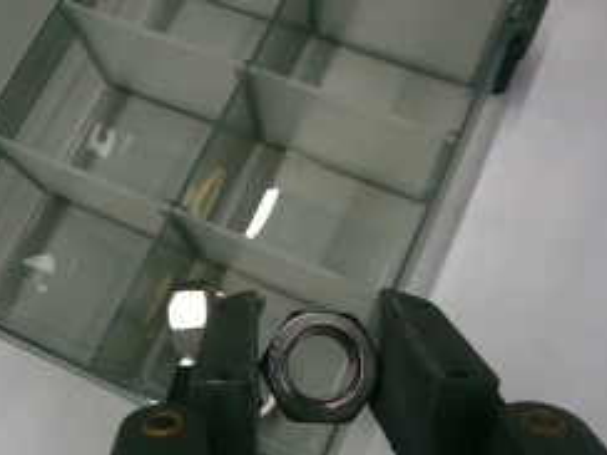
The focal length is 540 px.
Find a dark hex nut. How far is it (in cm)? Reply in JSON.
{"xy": [364, 374], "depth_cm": 8.8}
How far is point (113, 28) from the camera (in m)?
0.165
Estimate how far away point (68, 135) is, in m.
0.200
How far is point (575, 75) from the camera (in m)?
0.193
